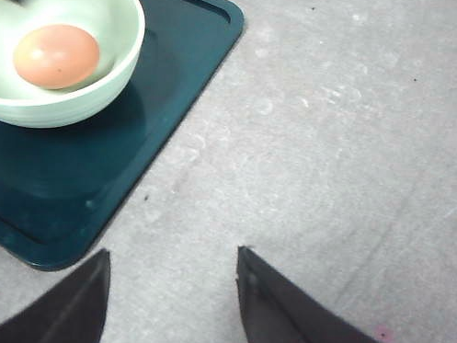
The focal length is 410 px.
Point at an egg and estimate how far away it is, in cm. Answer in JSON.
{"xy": [56, 56], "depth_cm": 27.2}
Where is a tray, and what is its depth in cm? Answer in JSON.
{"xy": [41, 190], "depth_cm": 26.8}
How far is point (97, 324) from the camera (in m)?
0.106
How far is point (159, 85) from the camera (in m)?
0.318
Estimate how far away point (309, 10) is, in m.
0.376
